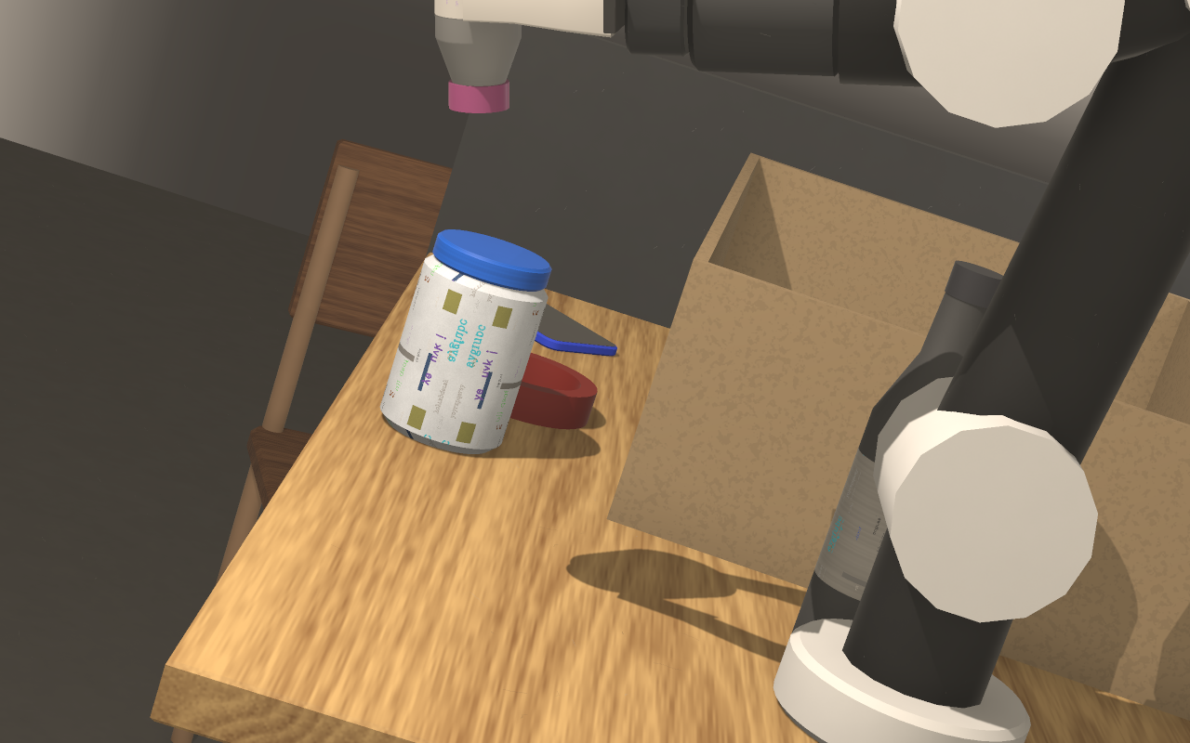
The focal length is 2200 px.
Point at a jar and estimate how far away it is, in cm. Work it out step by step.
Pixel: (466, 342)
Edges: (435, 447), (498, 239)
Span in the image = √((498 − 435)² + (447 − 239)²) = 217 px
Real span ≈ 13.8 cm
Depth = focal length × real span / span in the image = 2200 × 13.8 / 217 = 139.9 cm
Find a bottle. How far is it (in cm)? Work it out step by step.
Pixel: (475, 58)
Edges: (477, 22), (477, 112)
Span in the image = 112 − 22 = 90 px
Real span ≈ 4.5 cm
Depth = focal length × real span / span in the image = 2200 × 4.5 / 90 = 110.0 cm
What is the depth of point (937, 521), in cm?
106.3
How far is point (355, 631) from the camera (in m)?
1.052
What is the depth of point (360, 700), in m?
0.977
